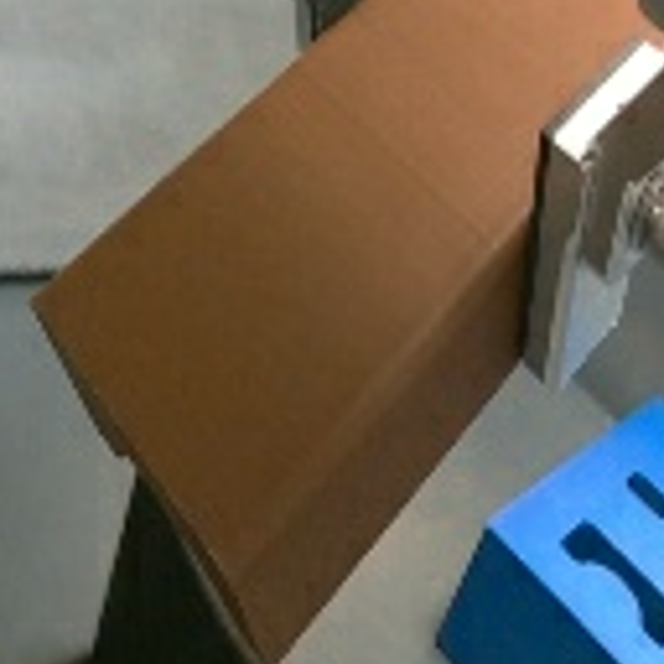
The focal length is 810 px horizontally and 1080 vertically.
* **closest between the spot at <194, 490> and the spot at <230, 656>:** spot at <194, 490>
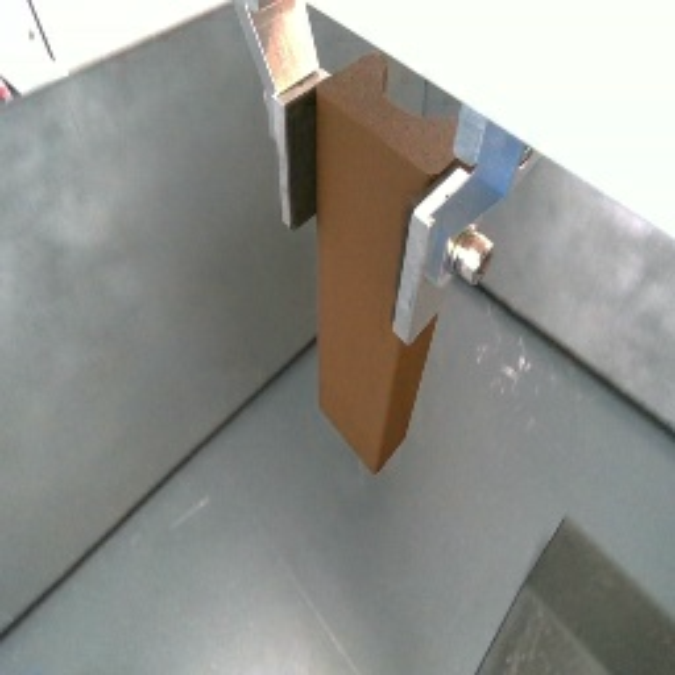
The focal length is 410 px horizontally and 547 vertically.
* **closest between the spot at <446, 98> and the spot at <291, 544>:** spot at <291, 544>
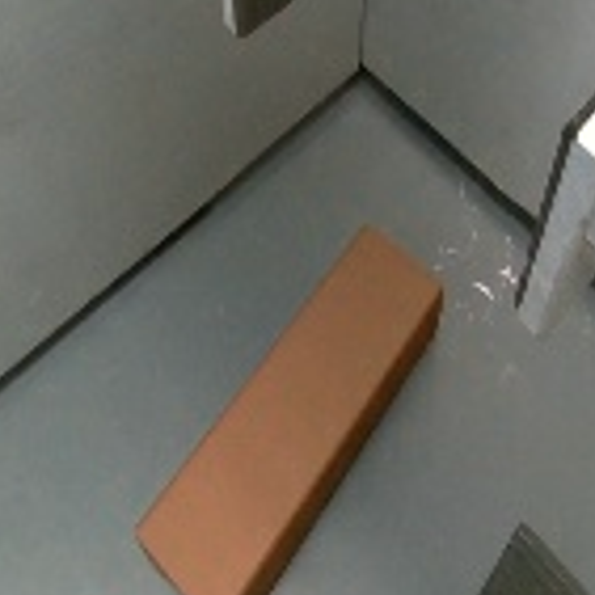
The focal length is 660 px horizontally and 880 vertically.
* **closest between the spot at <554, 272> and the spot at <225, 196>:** spot at <554, 272>
